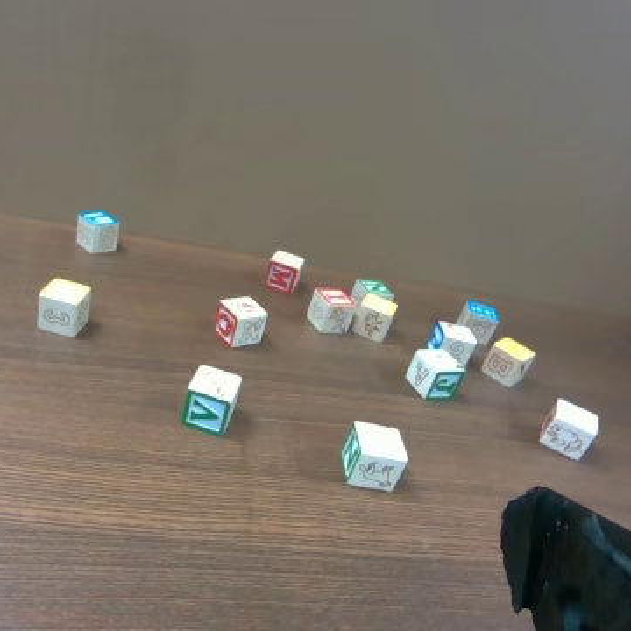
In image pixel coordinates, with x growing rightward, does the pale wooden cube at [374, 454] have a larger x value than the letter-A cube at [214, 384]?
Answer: yes
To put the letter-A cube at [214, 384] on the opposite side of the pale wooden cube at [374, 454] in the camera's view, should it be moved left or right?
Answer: right
